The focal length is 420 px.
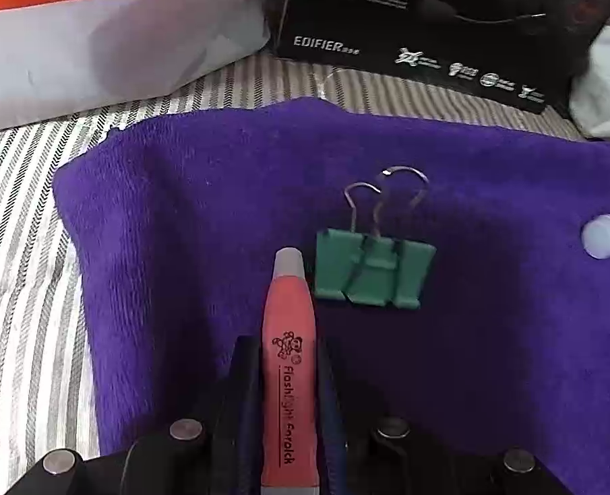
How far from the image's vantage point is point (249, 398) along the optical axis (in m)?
0.087

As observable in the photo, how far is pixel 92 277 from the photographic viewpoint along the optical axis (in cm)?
11.3

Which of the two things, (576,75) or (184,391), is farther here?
(576,75)

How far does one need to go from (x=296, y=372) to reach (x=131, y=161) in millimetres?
86

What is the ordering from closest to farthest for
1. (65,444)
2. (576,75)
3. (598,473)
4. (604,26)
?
1. (65,444)
2. (598,473)
3. (604,26)
4. (576,75)

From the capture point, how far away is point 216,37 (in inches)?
7.27

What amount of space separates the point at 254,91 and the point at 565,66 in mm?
218

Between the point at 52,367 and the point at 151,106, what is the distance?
133 mm

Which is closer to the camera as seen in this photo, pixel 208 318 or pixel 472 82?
pixel 208 318

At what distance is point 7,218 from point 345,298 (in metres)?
0.147

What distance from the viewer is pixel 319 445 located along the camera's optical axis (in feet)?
0.345

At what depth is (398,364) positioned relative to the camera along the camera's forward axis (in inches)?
5.76

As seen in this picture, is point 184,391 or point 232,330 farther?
point 232,330

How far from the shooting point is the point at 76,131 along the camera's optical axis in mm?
174

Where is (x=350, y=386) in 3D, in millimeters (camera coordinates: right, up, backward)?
(11, -33, -93)

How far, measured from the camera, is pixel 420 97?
0.242 metres

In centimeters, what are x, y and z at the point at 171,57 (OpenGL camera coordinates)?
(-6.0, 8.7, -16.8)

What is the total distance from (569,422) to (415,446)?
13.1 centimetres

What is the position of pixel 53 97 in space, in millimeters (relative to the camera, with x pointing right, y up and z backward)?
(-112, 68, -151)

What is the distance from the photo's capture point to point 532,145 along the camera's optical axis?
0.188m

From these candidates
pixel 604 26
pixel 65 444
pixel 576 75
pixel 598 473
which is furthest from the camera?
pixel 576 75

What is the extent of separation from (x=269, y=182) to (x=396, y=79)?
0.143 meters

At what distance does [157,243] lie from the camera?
4.89 inches
